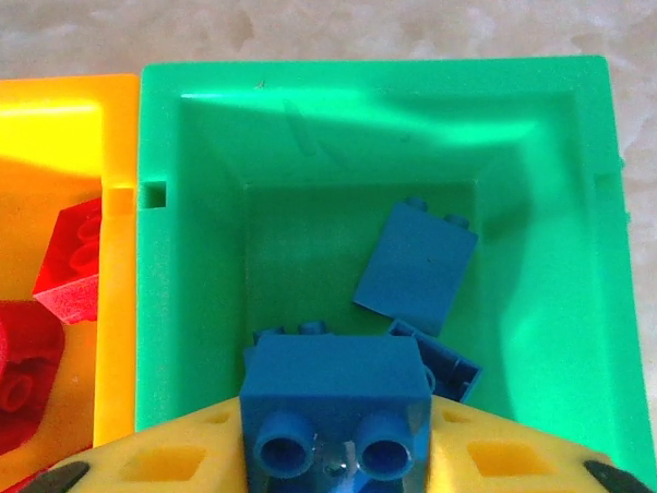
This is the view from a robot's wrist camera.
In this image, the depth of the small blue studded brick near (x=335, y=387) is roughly 0.07 meters.
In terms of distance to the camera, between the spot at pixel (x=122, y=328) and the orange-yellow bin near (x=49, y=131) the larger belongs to the orange-yellow bin near (x=49, y=131).
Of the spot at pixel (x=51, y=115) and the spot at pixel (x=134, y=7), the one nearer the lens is the spot at pixel (x=51, y=115).
